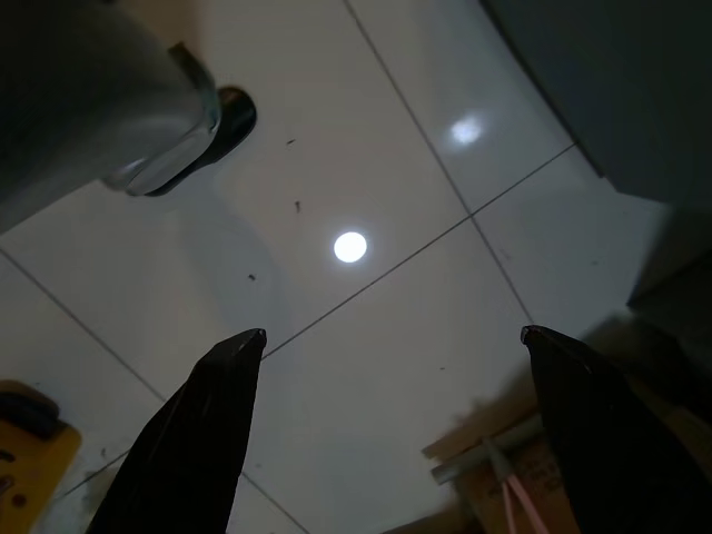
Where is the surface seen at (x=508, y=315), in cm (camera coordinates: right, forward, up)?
(25.4, 75.0, -9.1)

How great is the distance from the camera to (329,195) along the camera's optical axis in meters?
0.650

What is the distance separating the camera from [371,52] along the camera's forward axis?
23.79 inches

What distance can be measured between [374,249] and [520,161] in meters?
0.256

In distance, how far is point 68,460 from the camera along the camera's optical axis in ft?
2.245

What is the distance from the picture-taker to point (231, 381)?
0.091m

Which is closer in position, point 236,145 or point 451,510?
point 236,145

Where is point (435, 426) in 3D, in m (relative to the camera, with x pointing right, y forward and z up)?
(0.140, 0.795, -0.293)

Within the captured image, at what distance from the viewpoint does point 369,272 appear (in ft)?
2.264

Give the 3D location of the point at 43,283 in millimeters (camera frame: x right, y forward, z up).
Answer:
(-431, 622, -31)

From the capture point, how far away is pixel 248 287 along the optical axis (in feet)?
2.202

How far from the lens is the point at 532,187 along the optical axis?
694 millimetres

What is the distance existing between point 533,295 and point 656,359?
0.316 m

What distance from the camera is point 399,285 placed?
0.704 m

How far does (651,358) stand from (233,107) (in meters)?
0.850

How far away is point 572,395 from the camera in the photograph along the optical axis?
0.293ft

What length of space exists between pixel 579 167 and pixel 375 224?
333mm

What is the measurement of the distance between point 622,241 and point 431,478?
542 millimetres

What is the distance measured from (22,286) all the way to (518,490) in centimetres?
77.5

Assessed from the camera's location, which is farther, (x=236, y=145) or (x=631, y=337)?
(x=631, y=337)
